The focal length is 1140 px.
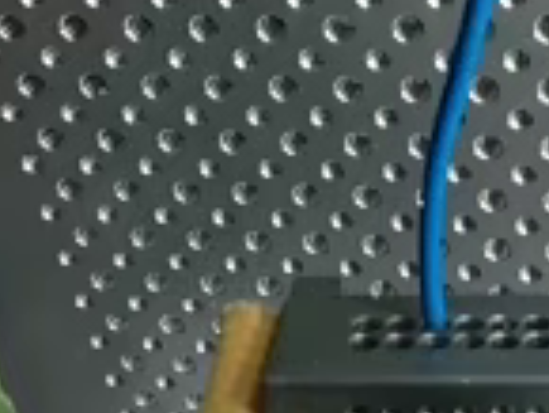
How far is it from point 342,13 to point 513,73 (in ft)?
0.167

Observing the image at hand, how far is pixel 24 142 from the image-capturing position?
1.250ft

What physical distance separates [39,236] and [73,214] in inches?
0.75

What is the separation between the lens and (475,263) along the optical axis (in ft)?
1.193

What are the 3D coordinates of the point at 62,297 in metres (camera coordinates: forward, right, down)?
(0.423, -0.074, 0.032)

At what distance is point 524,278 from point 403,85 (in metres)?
0.082

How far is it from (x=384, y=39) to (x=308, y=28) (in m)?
0.022

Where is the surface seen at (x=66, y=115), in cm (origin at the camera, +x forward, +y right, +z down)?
(37.1, -6.4, -2.8)

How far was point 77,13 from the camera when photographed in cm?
34.4

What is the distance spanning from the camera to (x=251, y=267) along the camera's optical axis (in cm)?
39.0

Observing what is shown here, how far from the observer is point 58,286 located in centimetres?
42.0

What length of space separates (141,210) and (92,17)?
71 mm

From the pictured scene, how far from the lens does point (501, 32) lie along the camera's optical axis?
12.12 inches

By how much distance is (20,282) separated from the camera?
0.424m

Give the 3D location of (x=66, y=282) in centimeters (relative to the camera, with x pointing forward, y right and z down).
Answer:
(41.8, -7.2, 2.6)

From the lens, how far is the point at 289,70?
33.5 cm

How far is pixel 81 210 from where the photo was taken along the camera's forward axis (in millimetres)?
394

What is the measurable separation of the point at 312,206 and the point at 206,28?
67mm
